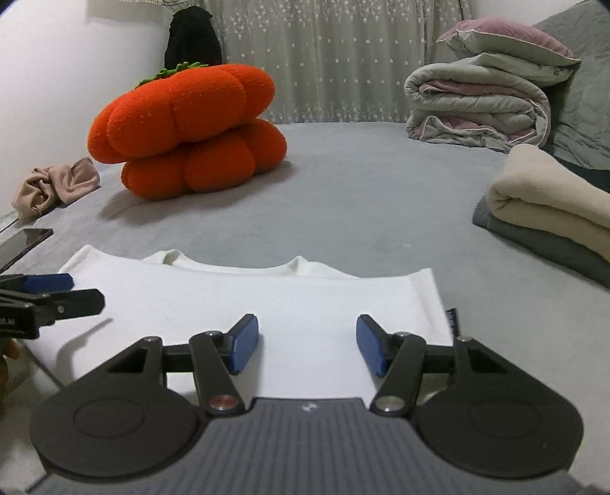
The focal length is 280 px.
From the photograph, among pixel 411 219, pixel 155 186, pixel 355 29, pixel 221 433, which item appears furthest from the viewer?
pixel 355 29

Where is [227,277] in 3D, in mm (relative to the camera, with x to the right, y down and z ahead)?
(-58, 19, 200)

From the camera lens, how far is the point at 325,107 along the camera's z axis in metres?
2.033

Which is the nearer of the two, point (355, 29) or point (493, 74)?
point (493, 74)

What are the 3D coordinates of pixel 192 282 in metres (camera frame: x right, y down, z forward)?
(-0.085, 0.023, 0.197)

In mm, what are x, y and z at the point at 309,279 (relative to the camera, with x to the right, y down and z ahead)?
(1, 18, 190)

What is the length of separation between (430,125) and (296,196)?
59.2 cm

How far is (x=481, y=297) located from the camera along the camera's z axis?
194 mm

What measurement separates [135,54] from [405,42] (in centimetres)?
208.5

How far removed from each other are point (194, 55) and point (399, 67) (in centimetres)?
163.2

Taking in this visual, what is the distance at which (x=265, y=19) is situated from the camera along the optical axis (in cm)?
173.9

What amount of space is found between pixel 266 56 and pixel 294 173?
2.053 meters

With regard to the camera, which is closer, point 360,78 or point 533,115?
point 533,115

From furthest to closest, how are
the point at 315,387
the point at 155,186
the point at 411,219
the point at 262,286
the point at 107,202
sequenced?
the point at 107,202 > the point at 155,186 > the point at 411,219 > the point at 262,286 > the point at 315,387

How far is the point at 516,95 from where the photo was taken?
0.580 metres

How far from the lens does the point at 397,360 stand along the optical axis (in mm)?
77

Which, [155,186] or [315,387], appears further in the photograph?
[155,186]

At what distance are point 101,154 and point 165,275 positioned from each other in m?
0.344

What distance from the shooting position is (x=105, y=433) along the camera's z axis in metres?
0.039

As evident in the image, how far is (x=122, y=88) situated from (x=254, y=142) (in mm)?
1932

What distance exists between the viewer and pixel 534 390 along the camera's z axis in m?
0.049

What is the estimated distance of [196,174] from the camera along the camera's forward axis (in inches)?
16.94

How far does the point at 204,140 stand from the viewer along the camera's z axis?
1.403ft
